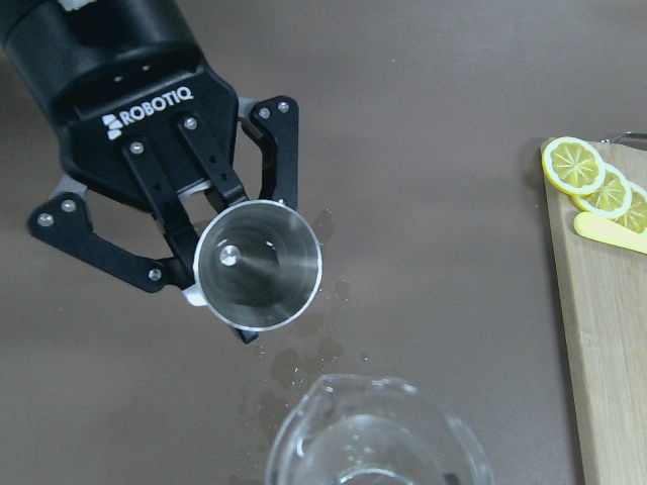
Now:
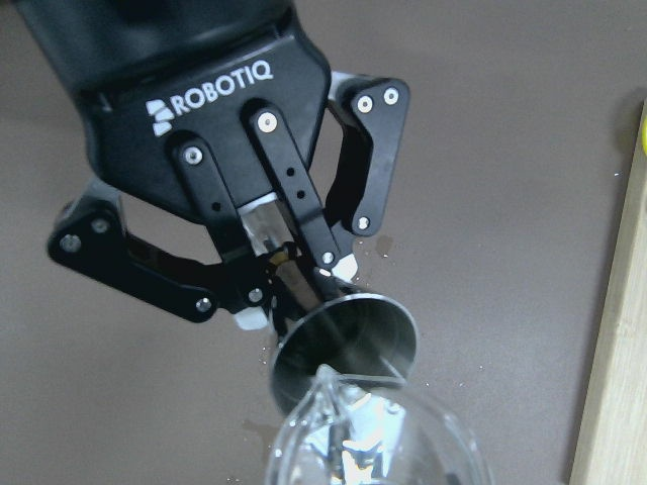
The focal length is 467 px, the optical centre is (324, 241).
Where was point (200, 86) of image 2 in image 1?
[140, 104]
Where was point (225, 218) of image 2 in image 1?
[166, 196]
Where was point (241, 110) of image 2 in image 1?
[171, 119]
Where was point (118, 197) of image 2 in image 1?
[84, 192]
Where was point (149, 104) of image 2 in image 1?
[104, 117]
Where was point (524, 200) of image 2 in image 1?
[459, 237]
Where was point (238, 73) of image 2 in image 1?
[167, 95]
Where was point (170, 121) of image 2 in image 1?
[120, 129]
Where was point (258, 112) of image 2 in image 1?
[183, 117]
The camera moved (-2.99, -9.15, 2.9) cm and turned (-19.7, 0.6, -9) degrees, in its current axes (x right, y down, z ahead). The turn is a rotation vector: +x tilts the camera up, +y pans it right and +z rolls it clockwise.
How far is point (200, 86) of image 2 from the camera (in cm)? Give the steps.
In image 1: (140, 104)
Lens distortion: small
With the camera's turn undone = (140, 104) rotated by (19.7, -0.6, 9) degrees = (140, -136)
Shift in y = -136 − 86 = -222 px
Pixels from centre = -136 − 241 = -377 px
Depth = (focal length × move down − pixels from centre × move ahead) ÷ shift = (467 × (-9.15) − (-377) × 2.9) ÷ (-222) = (-4273.05 − (-1093.3)) ÷ (-222) = -3179.75 ÷ (-222) = 14.3 cm
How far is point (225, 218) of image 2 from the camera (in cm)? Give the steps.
In image 1: (166, 196)
Lens distortion: small
With the camera's turn undone = (166, 196) rotated by (19.7, -0.6, 9) degrees = (166, -8)
Shift in y = -8 − 218 = -226 px
Pixels from centre = -8 − 241 = -249 px
Depth = (focal length × move down − pixels from centre × move ahead) ÷ shift = (467 × (-9.15) − (-249) × 2.9) ÷ (-226) = (-4273.05 − (-722.1)) ÷ (-226) = -3550.95 ÷ (-226) = 15.7 cm
